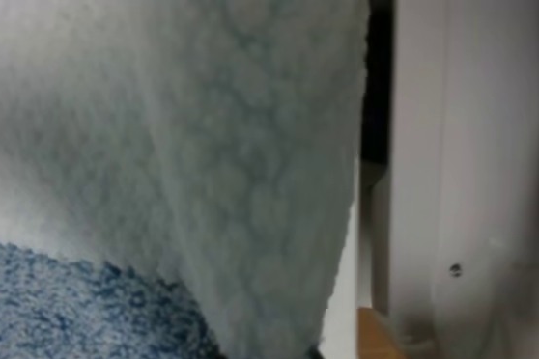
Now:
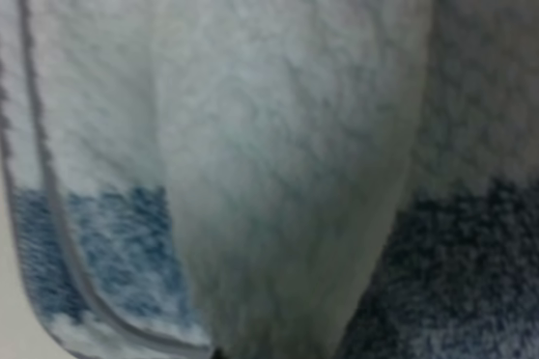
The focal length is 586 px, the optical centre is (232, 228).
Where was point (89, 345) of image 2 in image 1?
out of view
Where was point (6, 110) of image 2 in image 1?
out of view
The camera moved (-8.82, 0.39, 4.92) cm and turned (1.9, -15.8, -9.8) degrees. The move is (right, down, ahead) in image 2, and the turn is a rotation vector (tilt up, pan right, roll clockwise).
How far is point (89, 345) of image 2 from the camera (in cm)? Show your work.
In image 1: out of view, so can't triangulate
Estimated depth ≈ 20.3 cm
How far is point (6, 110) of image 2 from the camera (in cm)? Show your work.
In image 1: out of view, so can't triangulate
Estimated depth ≈ 19.1 cm
